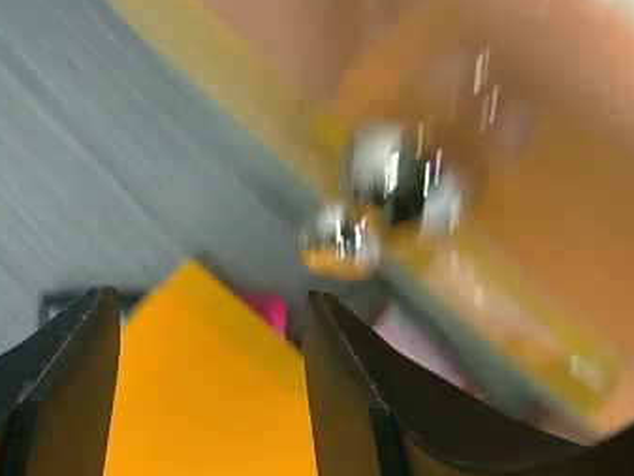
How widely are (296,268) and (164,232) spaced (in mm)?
61

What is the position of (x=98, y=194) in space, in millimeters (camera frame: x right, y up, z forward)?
(-99, 20, 324)

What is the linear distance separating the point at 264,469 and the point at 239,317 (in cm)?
6.1

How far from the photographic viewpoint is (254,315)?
308mm

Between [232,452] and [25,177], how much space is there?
0.153 meters

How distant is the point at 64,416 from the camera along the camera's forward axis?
0.100m

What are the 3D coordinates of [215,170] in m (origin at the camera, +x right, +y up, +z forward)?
(-0.046, 0.030, 0.327)

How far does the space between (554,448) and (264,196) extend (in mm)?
256

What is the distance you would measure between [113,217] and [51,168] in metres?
0.037

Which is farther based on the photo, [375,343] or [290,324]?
[290,324]

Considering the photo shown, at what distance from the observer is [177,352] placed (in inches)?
11.48

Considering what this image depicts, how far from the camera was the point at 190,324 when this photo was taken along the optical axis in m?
0.296

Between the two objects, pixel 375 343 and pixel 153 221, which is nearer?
pixel 375 343

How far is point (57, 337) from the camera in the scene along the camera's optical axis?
0.109m

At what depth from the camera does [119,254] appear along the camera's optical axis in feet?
1.057

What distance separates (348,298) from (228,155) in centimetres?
8.2

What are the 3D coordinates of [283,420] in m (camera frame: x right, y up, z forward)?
(-0.014, -0.073, 0.298)

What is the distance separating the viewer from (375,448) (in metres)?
0.086

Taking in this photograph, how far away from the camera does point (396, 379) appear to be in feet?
0.325

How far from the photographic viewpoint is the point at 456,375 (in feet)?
1.066
